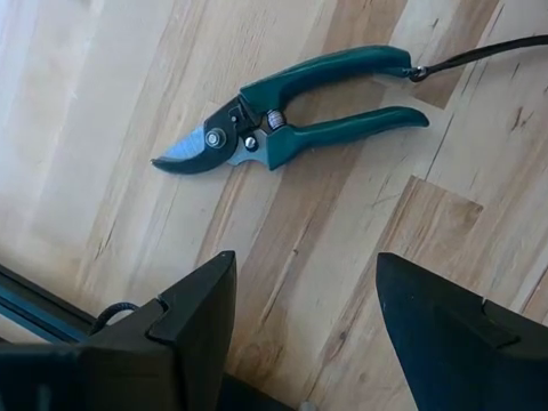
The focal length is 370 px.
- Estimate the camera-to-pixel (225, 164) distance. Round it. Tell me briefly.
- The depth of pixel (225, 164) is 24cm.
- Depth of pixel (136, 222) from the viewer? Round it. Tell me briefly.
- Pixel (136, 222) sits 25cm from the camera.
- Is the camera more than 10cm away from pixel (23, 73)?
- Yes
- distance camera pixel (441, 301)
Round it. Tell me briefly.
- Pixel (441, 301) lies at roughly 7cm from the camera.
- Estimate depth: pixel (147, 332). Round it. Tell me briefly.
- Pixel (147, 332) lies at roughly 6cm from the camera.
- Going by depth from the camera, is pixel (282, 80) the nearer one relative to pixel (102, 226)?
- Yes
